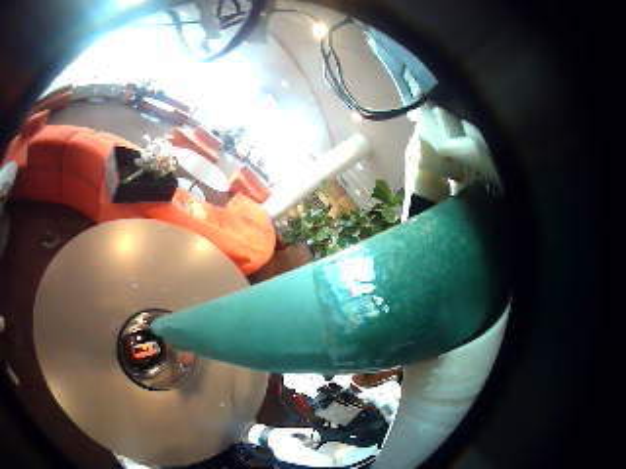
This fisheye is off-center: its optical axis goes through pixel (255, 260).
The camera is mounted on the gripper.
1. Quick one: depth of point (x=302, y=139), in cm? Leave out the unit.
380.6
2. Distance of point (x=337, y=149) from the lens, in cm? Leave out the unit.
243.8
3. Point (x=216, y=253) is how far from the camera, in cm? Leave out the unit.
72.5
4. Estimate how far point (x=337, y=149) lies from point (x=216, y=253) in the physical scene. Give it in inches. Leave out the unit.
141.2
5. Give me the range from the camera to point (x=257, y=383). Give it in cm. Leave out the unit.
48.7
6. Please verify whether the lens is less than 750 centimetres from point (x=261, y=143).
yes
